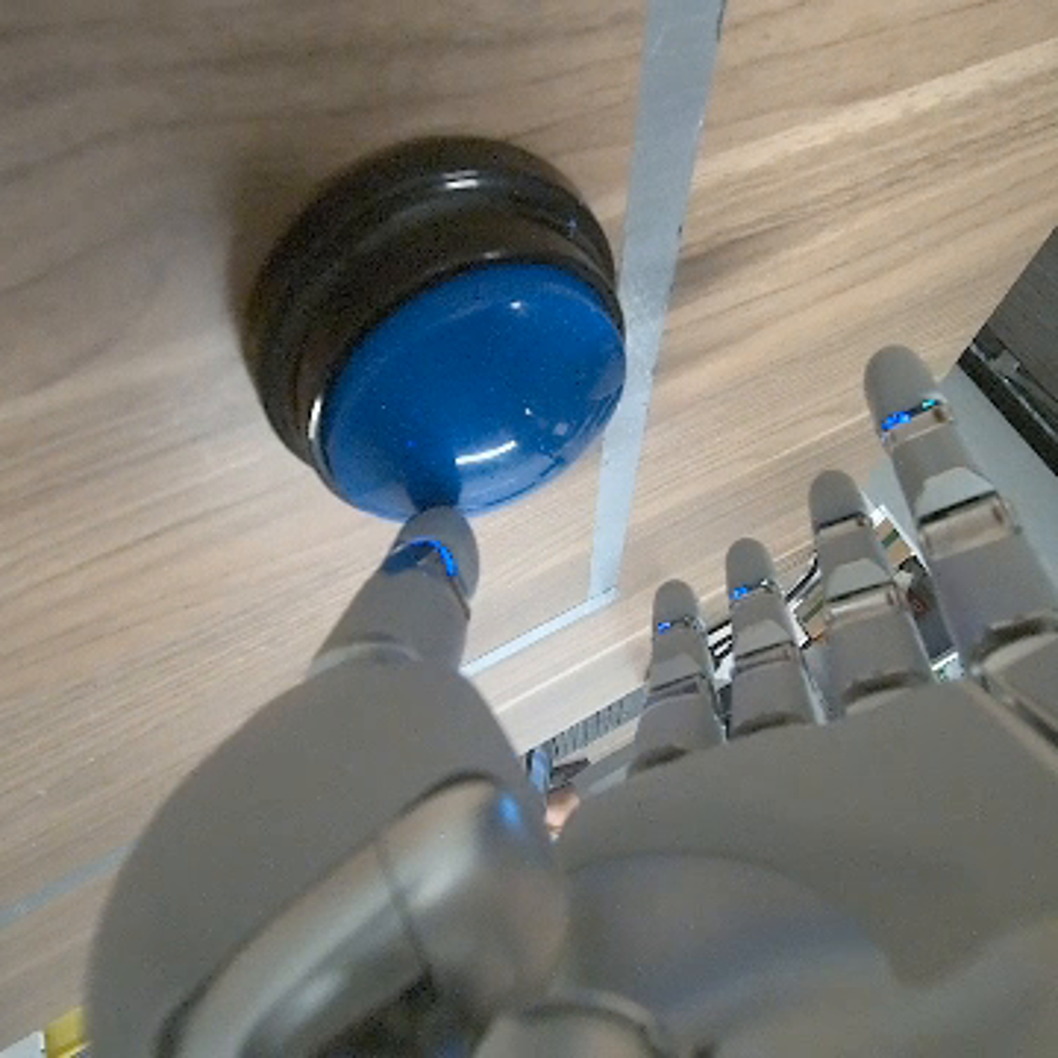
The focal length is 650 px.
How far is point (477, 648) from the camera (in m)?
0.344
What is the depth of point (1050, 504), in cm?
171.7
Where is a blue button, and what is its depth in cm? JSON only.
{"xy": [474, 395], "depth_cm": 13.3}
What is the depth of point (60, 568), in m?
0.162
